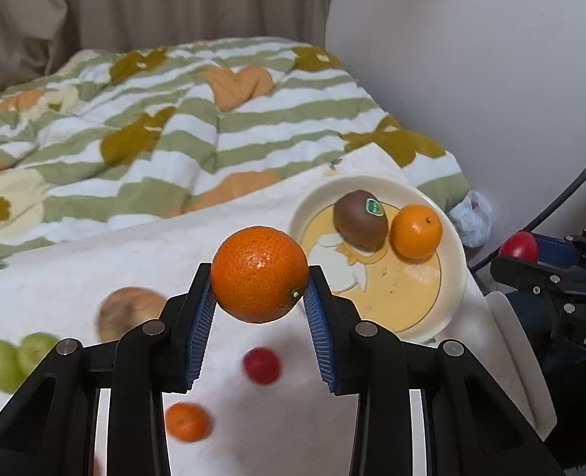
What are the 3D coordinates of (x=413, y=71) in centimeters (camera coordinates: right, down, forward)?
(40.6, -51.8, 79.4)

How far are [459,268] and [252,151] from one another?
0.507 m

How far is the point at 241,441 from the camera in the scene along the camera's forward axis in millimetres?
205

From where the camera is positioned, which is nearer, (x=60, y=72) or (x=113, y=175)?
(x=113, y=175)

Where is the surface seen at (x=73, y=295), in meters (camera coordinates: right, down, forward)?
(-0.222, 0.069, 0.243)

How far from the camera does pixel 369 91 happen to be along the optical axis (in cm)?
103.0

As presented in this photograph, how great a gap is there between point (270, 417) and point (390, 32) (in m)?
1.075

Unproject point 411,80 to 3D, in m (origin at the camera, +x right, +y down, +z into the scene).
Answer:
(0.402, -0.495, 0.820)

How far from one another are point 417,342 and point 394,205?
0.173m

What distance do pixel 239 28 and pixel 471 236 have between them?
1253 millimetres

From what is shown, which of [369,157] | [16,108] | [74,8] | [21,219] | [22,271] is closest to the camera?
[22,271]

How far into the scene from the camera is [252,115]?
2.401 feet

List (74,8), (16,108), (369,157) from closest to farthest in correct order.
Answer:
(369,157) < (16,108) < (74,8)

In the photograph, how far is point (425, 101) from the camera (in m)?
0.806

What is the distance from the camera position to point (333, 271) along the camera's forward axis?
11.68 inches

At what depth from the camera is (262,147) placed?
0.658 m

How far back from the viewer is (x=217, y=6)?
953 millimetres

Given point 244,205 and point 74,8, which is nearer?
point 244,205

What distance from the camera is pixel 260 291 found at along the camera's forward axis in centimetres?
9.9

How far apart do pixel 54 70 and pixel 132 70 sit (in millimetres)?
424

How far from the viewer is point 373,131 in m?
0.701

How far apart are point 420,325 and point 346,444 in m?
0.130

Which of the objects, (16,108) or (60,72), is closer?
(16,108)
